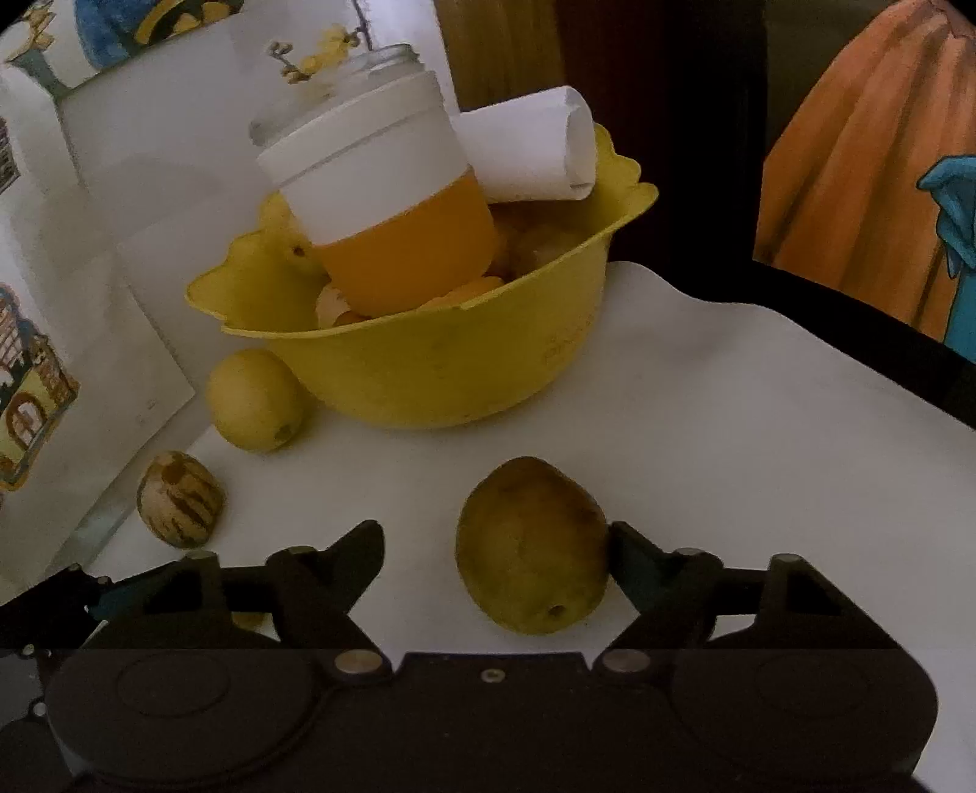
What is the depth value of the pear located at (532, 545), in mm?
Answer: 127
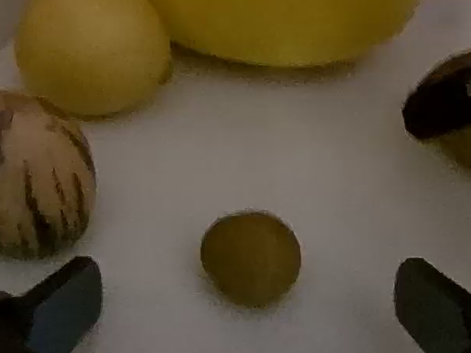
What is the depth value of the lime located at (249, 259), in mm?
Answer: 156
